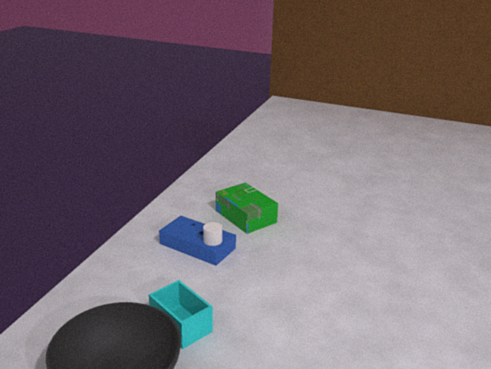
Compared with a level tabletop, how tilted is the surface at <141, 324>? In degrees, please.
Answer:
roughly 57 degrees
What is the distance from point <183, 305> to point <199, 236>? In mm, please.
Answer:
roughly 164 millimeters
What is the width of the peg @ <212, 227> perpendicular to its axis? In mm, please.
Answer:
roughly 32 millimeters
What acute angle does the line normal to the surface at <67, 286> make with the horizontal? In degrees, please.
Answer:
roughly 90 degrees
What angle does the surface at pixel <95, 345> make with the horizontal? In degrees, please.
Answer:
roughly 41 degrees
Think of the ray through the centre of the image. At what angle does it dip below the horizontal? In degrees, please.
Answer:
roughly 27 degrees
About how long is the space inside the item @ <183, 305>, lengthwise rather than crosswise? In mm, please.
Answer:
roughly 74 millimeters
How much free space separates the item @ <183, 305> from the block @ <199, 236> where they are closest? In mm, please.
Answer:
roughly 114 millimeters
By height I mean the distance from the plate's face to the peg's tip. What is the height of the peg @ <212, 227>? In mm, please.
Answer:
roughly 28 millimeters
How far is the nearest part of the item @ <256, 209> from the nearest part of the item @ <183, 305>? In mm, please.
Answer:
roughly 230 millimeters
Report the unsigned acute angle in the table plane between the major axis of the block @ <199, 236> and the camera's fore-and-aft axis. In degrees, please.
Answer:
roughly 60 degrees
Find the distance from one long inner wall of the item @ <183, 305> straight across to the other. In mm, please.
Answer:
roughly 47 millimeters
